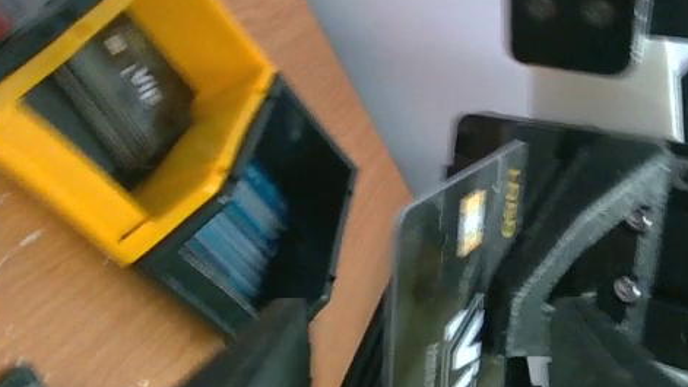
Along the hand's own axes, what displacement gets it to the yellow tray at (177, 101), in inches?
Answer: Go 7.4 inches to the left, 3.7 inches down and 12.9 inches forward.
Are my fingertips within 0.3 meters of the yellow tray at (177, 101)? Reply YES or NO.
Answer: NO
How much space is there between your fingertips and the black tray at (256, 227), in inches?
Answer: 15.1 inches away.
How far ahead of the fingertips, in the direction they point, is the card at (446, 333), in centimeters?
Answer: Looks like 0.8 centimeters.
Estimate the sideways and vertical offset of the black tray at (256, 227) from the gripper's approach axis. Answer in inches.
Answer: Aligning the claw with the black tray at (256, 227) in the gripper frame takes 5.3 inches to the left and 7.6 inches down.
